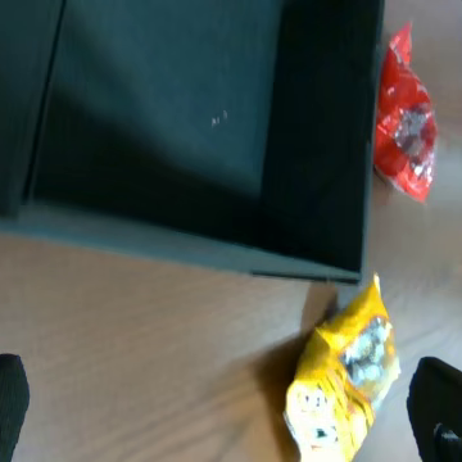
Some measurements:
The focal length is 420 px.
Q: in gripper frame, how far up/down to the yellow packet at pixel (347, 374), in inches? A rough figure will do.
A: down: 7
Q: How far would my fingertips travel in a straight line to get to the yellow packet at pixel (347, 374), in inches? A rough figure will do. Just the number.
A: 10
